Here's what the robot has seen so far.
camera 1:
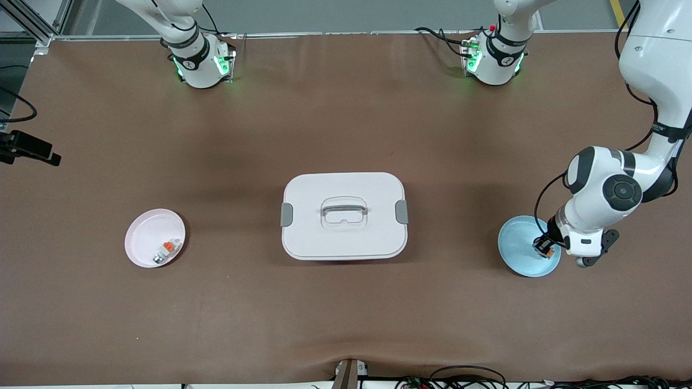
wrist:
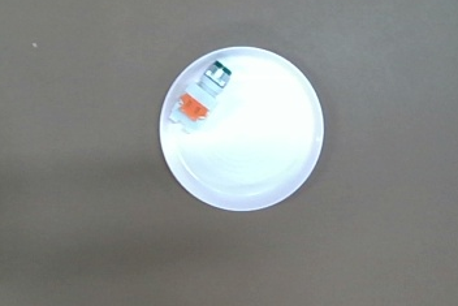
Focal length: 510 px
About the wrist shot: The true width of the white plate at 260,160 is 186mm.
